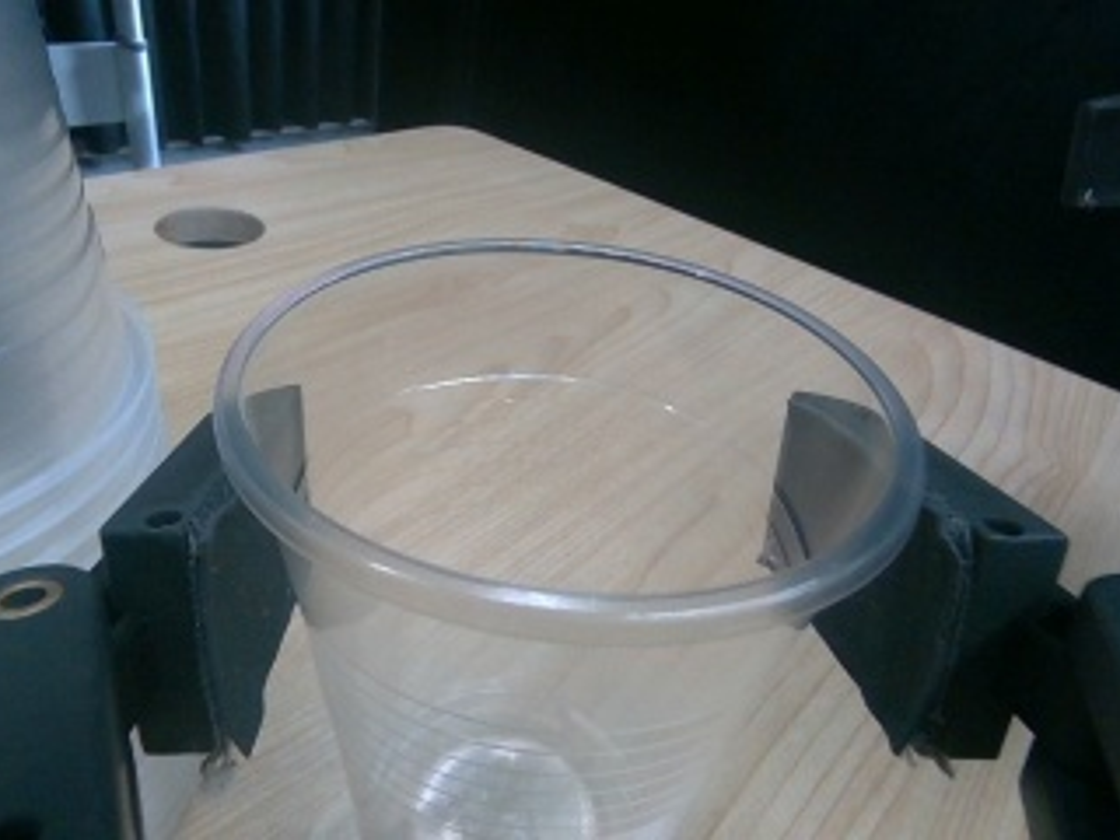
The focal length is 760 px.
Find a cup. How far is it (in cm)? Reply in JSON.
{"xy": [572, 369], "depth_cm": 13.7}
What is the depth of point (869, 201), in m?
1.071
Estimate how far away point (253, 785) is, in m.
0.151
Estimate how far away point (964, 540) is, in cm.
6.7
